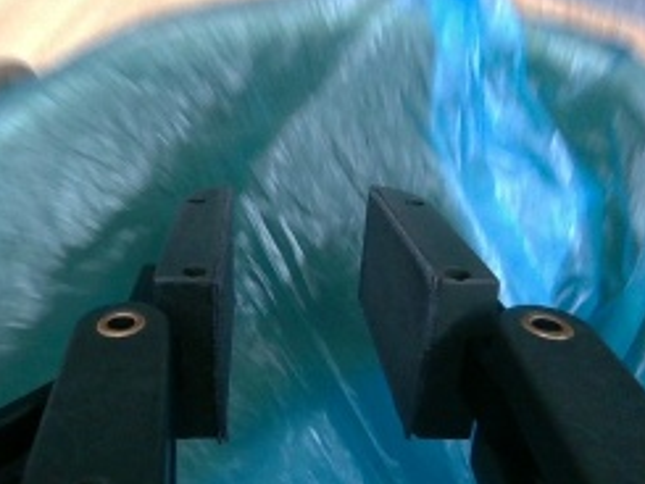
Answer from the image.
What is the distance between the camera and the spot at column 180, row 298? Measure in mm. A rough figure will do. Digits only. 73
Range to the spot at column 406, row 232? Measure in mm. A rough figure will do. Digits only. 90
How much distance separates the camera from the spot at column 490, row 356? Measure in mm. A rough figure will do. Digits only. 73
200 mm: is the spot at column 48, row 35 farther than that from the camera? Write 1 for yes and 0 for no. 1
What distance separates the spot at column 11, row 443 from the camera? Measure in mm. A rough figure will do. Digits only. 60
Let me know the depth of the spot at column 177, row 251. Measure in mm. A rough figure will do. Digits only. 81
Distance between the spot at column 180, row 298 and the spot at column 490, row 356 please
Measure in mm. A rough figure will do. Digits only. 39
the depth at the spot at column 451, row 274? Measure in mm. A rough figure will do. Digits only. 79
